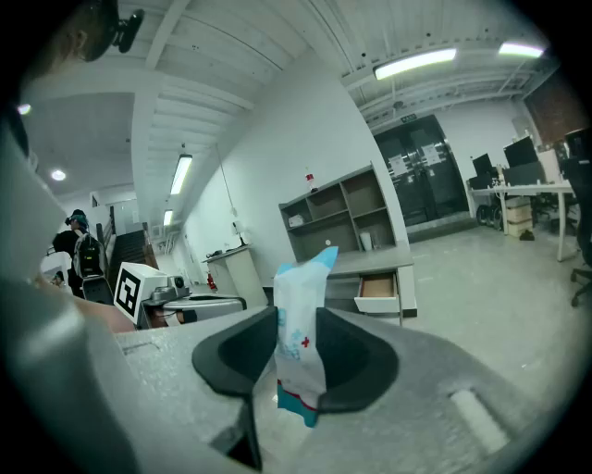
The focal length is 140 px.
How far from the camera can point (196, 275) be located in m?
3.89

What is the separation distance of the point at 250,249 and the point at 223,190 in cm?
108.6

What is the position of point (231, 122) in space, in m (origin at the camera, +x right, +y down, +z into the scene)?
(-1.025, -1.786, 1.670)

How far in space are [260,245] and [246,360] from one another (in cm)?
178.6

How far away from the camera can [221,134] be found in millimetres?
1837

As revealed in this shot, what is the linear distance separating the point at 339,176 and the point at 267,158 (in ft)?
2.83

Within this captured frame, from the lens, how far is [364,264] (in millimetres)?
759

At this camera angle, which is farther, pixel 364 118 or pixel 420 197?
pixel 420 197

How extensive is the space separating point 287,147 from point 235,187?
3.310 feet

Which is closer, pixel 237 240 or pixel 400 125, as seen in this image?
pixel 237 240

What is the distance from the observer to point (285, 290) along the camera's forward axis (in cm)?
10.0

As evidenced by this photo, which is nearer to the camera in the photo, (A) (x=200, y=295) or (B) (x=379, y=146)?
(A) (x=200, y=295)

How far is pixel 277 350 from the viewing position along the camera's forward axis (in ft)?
0.31

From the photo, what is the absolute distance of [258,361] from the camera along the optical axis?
71 millimetres

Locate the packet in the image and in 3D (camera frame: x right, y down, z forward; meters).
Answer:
[299, 335], at (0.001, 0.076, 0.095)

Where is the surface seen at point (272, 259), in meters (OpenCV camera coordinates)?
(-0.319, 0.270, 1.706)

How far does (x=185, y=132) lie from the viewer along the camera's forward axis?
1.41 m

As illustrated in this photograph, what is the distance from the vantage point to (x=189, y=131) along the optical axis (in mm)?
1438
